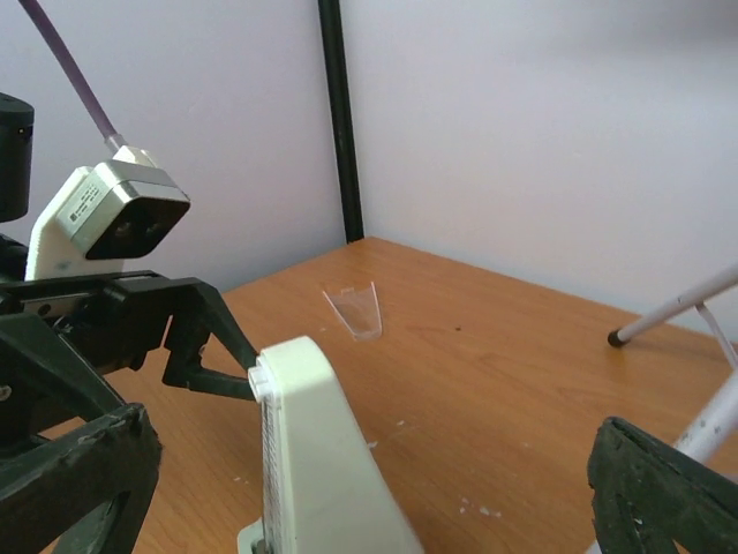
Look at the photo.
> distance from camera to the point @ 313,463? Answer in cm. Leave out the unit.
19.4
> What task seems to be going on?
A robotic gripper seems to be handling the tapered off-white object on the table.
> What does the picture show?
A black robotic gripper with a camera mounted on it is at a tapered off-white object on a wooden table.
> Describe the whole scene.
A black robotic gripper carrying a silver and black camera reaches in from the left toward a tapered off-white object on a brown wood-grain table. A clear plastic piece lies on the table, and white tubular legs with a dark tip stand at the right. Behind the table are plain pale walls with a dark vertical post near the corner.
